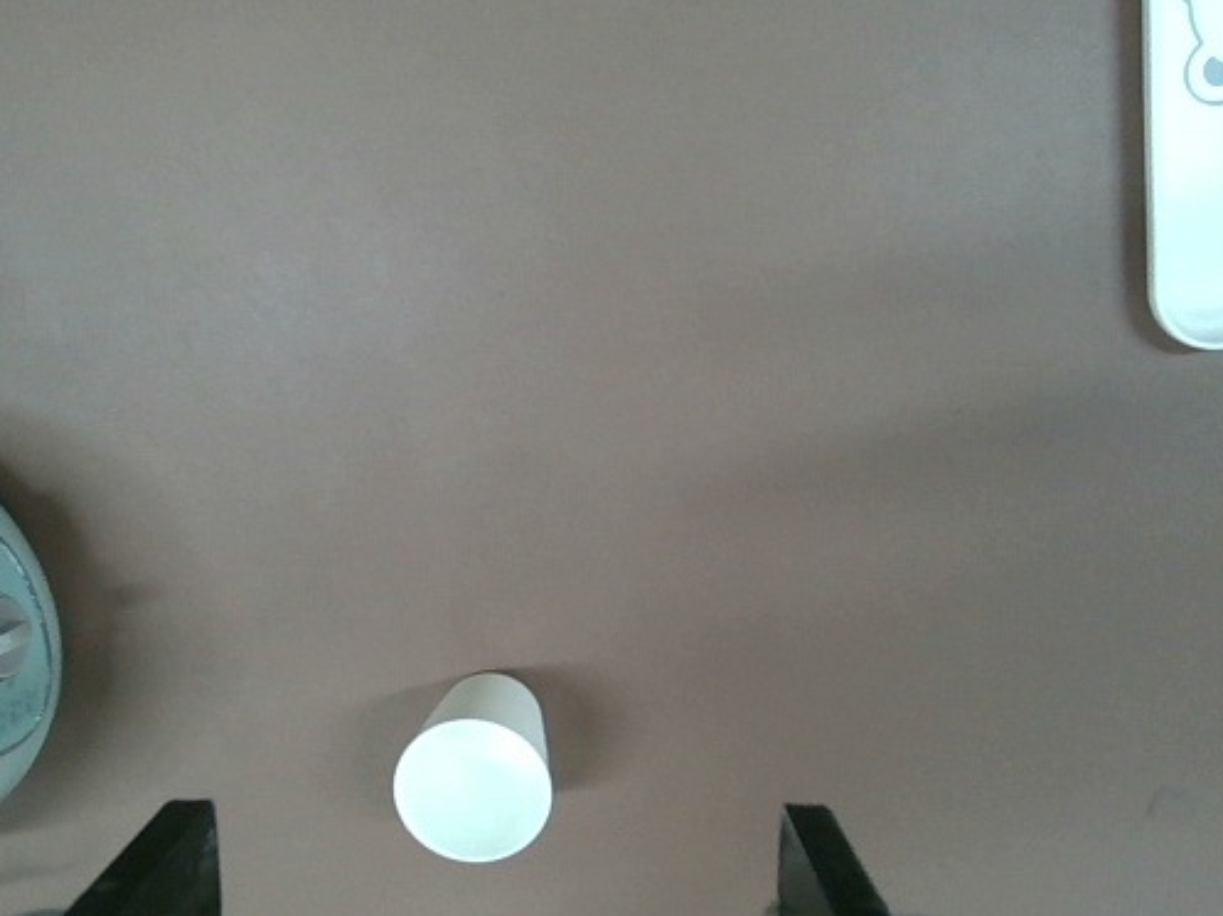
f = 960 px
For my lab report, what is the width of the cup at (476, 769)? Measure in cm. Roughly 7.2 centimetres
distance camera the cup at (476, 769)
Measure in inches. Roughly 17.9 inches
